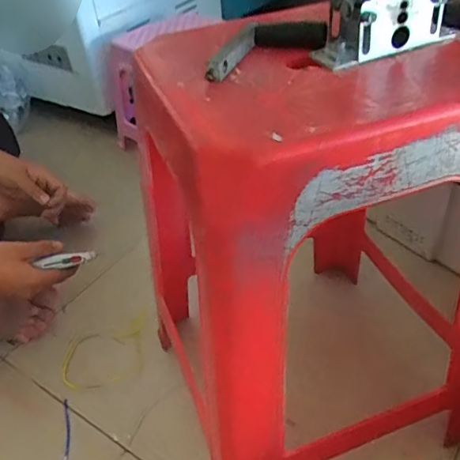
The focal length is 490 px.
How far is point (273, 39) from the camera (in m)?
0.39
